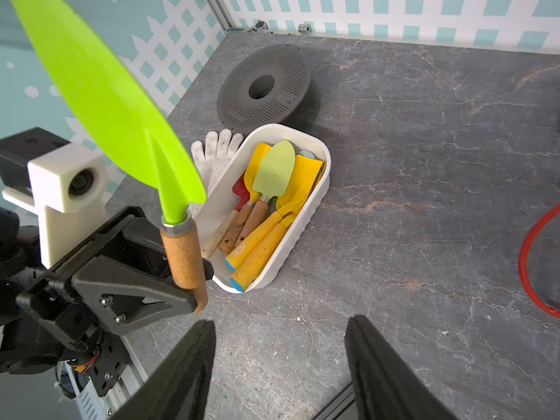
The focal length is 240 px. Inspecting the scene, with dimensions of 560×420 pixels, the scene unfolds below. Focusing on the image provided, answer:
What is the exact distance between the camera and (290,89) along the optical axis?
0.414 metres

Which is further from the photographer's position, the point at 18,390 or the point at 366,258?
the point at 18,390

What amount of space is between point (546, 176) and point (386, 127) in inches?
8.02

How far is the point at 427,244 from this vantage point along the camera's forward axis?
12.32 inches

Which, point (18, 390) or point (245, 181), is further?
point (18, 390)

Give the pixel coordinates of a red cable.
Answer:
(524,256)

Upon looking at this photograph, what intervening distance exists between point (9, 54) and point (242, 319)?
2.078 ft

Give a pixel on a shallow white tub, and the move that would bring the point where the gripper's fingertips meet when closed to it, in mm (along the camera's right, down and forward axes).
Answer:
[325, 170], offset (64, -101, 236)

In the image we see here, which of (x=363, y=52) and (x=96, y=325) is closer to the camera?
(x=96, y=325)

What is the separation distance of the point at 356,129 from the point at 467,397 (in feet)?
1.183

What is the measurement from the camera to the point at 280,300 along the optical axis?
360 mm

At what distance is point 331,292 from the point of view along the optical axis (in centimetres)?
33.7

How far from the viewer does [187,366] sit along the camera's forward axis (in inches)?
3.00

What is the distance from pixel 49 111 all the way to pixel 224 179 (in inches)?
17.63

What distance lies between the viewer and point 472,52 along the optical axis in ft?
1.255

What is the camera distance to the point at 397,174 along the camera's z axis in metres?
0.359

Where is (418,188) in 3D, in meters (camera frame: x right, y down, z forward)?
(0.201, -0.030, 0.341)

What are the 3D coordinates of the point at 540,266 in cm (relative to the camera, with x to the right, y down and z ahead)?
(29.3, 5.9, 26.5)

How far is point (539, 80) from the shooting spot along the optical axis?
0.330 m
